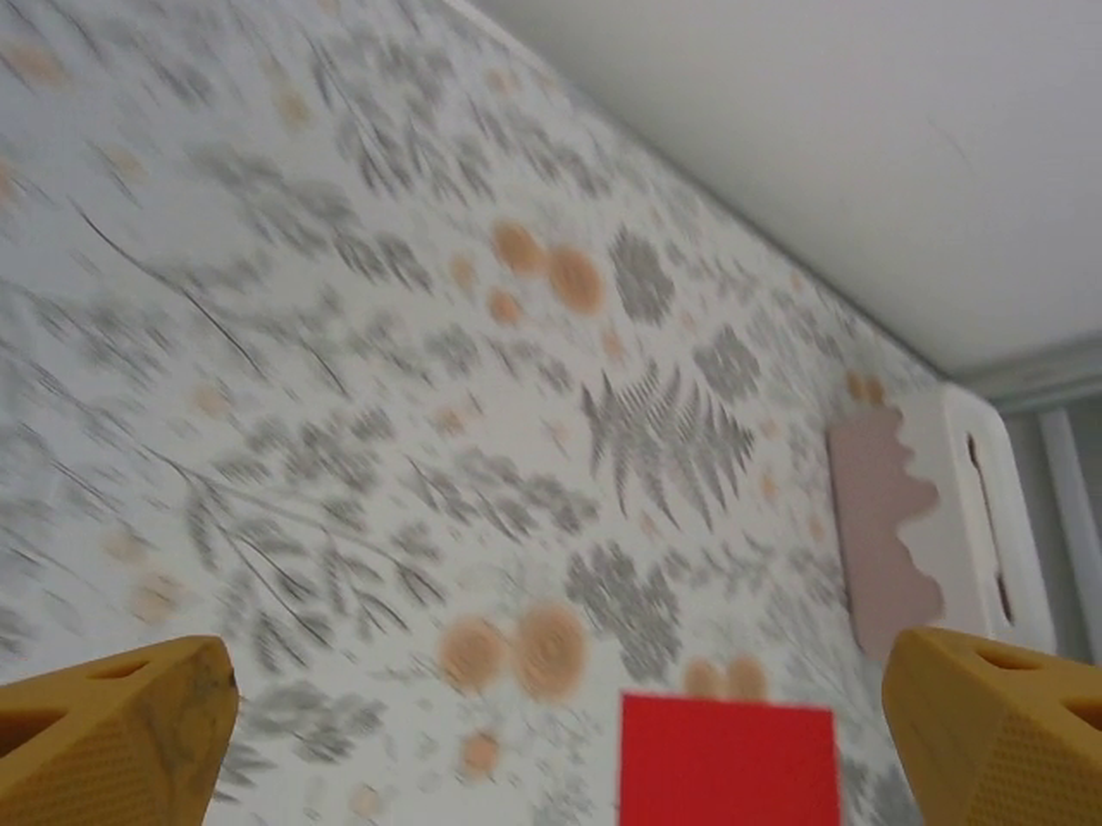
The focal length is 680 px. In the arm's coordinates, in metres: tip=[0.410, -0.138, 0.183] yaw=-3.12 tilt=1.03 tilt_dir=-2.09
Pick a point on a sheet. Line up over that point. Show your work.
Sheet: pixel (727, 758)
Where the gripper would land: (218, 678)
Offset right in the image ≈ 0.263 m
Offset up in the image ≈ -0.041 m
Image right, in the arm's axes = (cos(yaw), sin(yaw)) = (cos(-3.12), sin(-3.12)) = (-1.000, -0.022)
Image up, in the arm's axes = (-sin(yaw), cos(yaw)) = (0.022, -1.000)
Move = offset right * image right + offset up * image up = 0.263 * (-1.000, -0.022) + (-0.041) * (0.022, -1.000) = (-0.264, 0.035) m
Goal = tip + move = (0.410, -0.138) + (-0.264, 0.035) = (0.146, -0.103) m
Length of the move = sqrt((-0.264)^2 + 0.035^2) = 0.266 m
Already lined up (within 0.02 m)? 0.266 >= 0.02, so no
